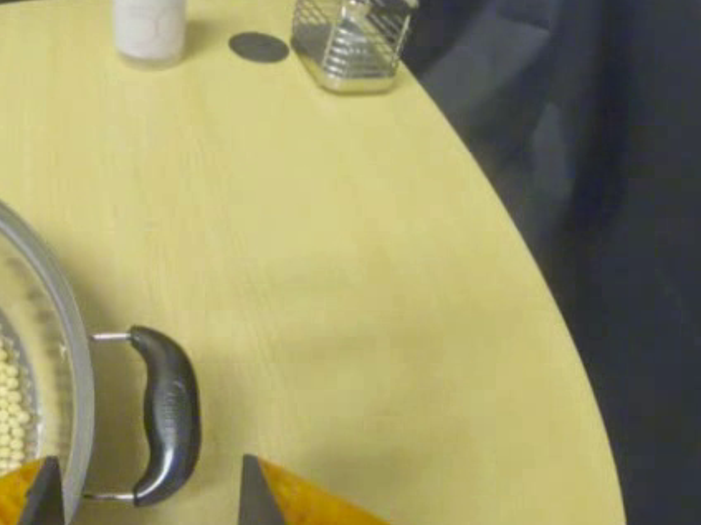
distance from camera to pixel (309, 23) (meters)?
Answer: 0.425
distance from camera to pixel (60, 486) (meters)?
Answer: 0.117
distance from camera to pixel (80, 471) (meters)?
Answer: 0.166
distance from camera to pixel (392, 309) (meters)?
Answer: 0.336
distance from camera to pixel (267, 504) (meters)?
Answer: 0.123
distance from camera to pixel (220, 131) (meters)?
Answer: 0.379
